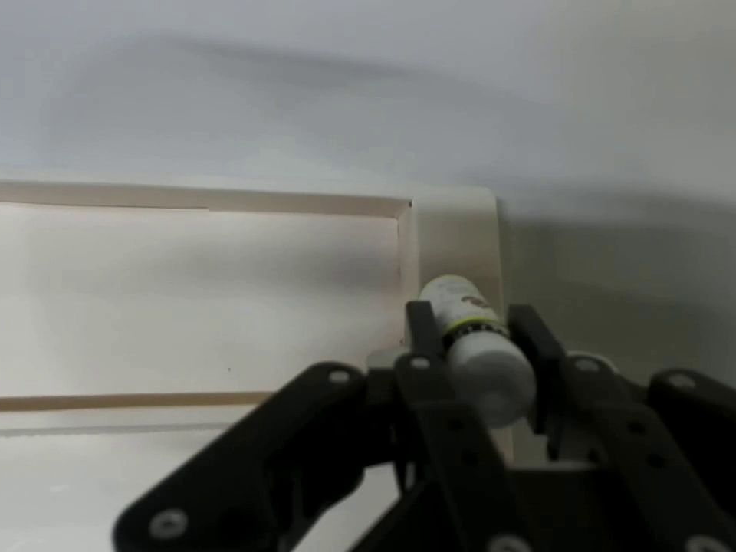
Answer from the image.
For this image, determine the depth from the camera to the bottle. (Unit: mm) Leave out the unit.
179
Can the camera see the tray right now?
Yes
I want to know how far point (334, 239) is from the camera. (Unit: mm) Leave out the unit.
247
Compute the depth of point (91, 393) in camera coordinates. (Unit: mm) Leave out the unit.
218
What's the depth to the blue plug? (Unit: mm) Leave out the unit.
Not found
